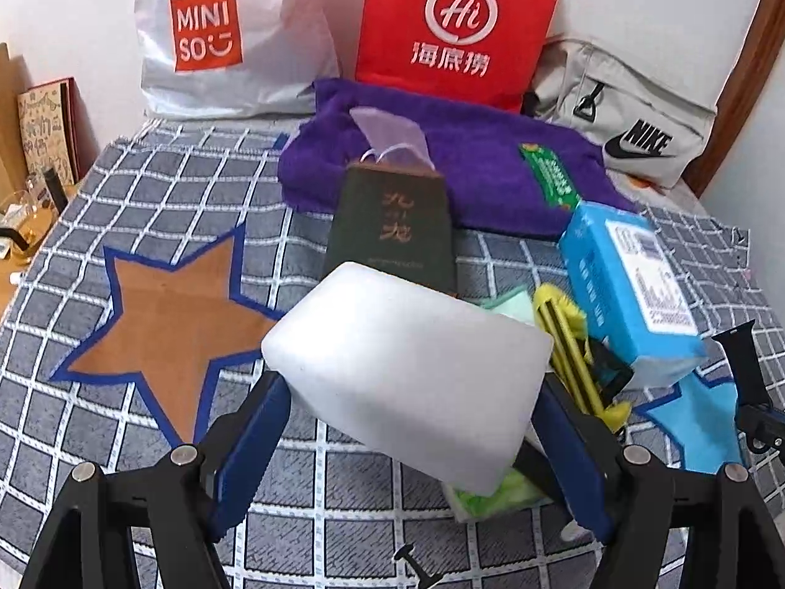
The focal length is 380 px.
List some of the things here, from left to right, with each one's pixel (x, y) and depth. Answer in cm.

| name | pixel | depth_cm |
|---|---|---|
| book | [396, 221] | 24.1 |
| purple towel | [491, 187] | 38.8 |
| green plastic packet | [515, 492] | 18.0 |
| yellow cleaning brush | [555, 312] | 22.6 |
| small green packet | [558, 189] | 41.7 |
| blue box | [626, 285] | 25.8 |
| white nike bag | [644, 129] | 45.9 |

